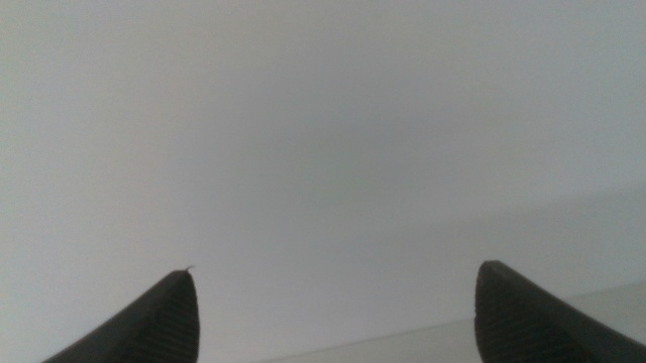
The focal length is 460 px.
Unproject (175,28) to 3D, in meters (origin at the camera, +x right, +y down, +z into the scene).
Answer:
(-0.165, -0.168, 0.496)

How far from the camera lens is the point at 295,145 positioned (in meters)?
0.565

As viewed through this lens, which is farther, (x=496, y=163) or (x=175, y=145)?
(x=496, y=163)

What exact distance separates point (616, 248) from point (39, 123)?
0.804 meters

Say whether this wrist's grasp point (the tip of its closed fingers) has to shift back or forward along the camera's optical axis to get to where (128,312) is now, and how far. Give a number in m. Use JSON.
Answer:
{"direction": "back", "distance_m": 0.026}

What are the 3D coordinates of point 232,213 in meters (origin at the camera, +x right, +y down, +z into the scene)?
(-0.122, 0.038, 0.585)

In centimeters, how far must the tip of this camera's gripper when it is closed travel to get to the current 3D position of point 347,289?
56.2

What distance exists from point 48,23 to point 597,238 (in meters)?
0.770

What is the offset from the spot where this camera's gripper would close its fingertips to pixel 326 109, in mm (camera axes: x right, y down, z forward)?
(-6, -119, 436)

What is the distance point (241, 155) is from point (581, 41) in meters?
0.446

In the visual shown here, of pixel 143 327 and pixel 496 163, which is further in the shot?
pixel 496 163

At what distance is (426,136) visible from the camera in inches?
23.28

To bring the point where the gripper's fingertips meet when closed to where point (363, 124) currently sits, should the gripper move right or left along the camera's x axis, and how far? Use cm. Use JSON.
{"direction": "right", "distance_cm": 4.1}

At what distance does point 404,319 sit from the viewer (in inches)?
27.67

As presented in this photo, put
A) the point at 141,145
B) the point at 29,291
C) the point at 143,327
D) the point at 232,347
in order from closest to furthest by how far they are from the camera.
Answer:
the point at 143,327 → the point at 141,145 → the point at 29,291 → the point at 232,347

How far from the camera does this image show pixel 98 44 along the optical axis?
1.609 ft

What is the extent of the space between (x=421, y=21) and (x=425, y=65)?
0.165ft

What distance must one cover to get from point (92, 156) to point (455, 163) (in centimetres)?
45.1

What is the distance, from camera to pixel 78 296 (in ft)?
1.959

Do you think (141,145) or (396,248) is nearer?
(141,145)

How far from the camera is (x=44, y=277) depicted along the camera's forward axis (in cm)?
58.0

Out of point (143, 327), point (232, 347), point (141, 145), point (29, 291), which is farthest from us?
point (232, 347)

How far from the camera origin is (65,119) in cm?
51.3

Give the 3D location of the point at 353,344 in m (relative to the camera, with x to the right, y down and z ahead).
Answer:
(0.038, 0.240, 0.683)

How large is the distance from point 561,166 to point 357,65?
32.5 centimetres

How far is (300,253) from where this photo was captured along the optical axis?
62.6 centimetres

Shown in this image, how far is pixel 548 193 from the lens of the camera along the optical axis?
0.649m
